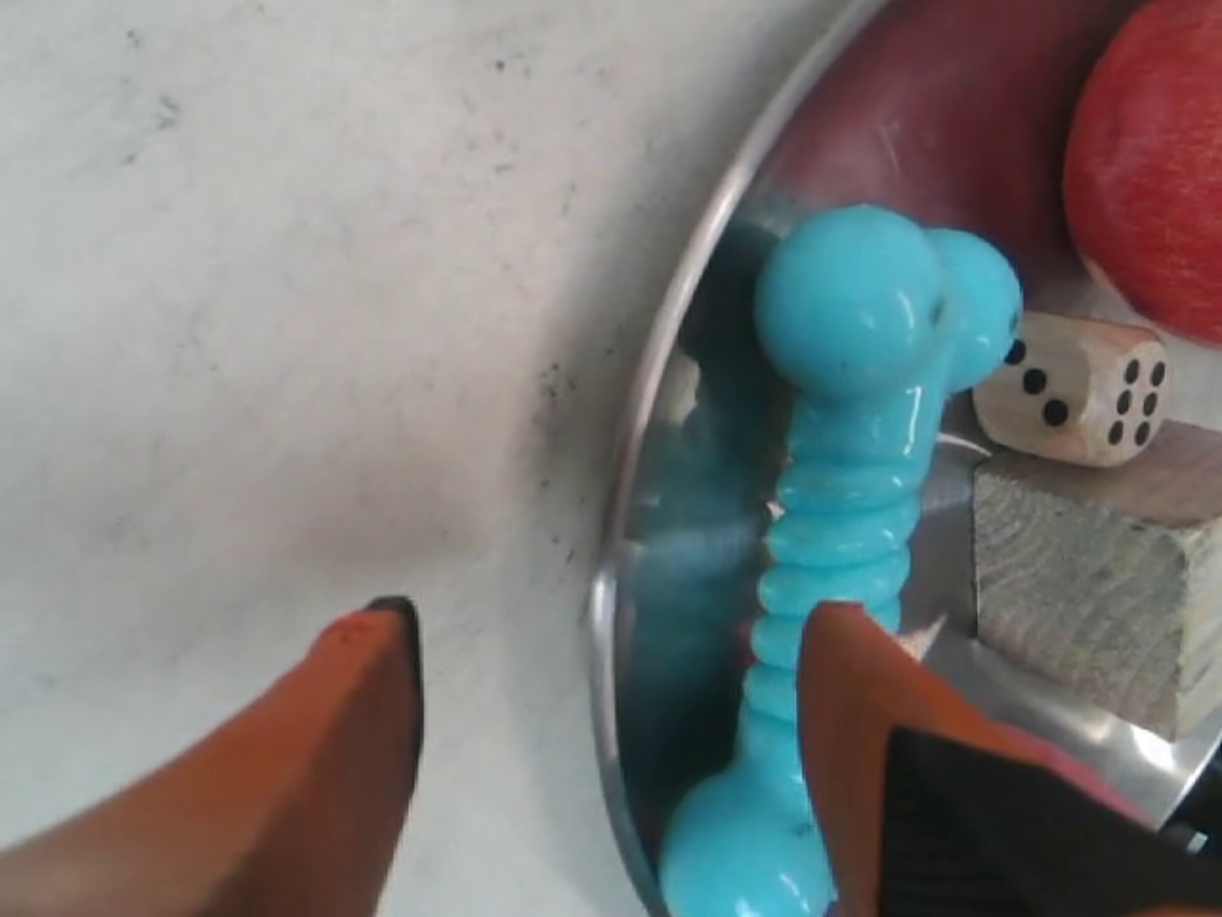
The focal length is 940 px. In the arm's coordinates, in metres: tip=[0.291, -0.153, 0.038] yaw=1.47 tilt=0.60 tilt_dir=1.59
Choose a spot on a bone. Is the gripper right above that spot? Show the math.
Bone: pixel (852, 438)
Spot straight below the gripper: (479, 556)
Error right in the picture ≈ 0.056 m
Error up in the picture ≈ 0.017 m
Picture right, in the arm's axes = (cos(yaw), sin(yaw)) = (cos(1.47), sin(1.47)) = (0.101, 0.995)
Picture up, in the arm's axes = (-sin(yaw), cos(yaw)) = (-0.995, 0.101)
Move = error right · picture right + error up · picture up = 0.056 · (0.101, 0.995) + 0.017 · (-0.995, 0.101) = (-0.011, 0.057) m
Target = tip + move = (0.291, -0.153) + (-0.011, 0.057) = (0.280, -0.096) m
Length of the move = √((-0.011)² + 0.057²) = 0.058 m
Lined up (within 0.02 m)? 0.058 ≥ 0.02, so no
